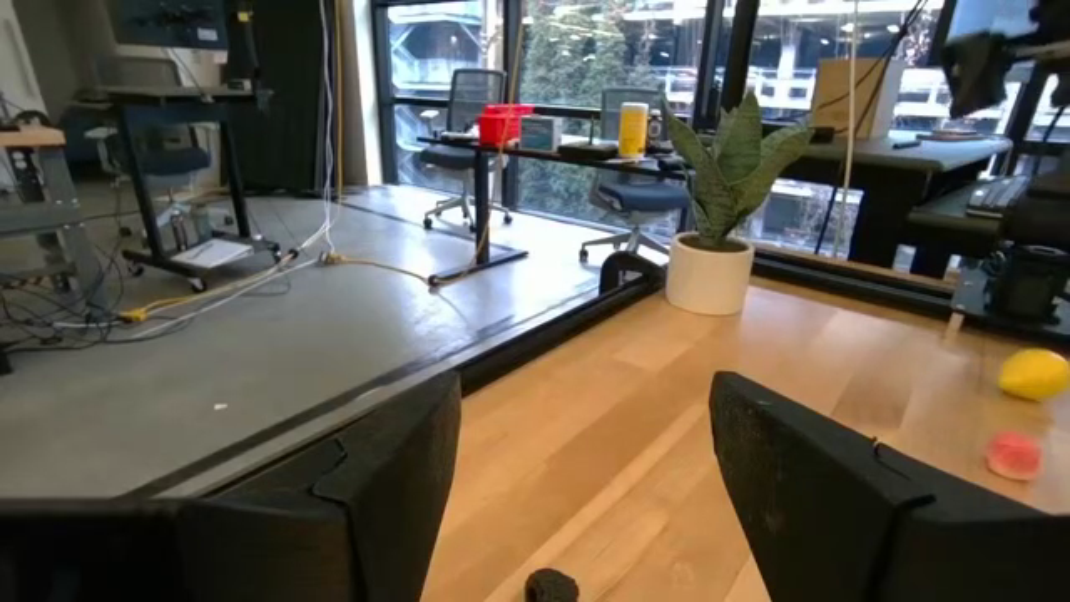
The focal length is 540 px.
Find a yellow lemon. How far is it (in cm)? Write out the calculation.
Pixel: (1034, 375)
Opposite edges: (1029, 399), (1041, 350)
Size in the image = sqrt((1041 - 1029)**2 + (399 - 350)**2) = 50 px
True size ~ 4.5 cm
Distance from the camera = focal length * true size / size in the image = 540 * 4.5 / 50 = 48.6 cm
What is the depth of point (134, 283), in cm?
273.8
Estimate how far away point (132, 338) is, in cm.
219.1
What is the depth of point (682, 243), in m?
0.664
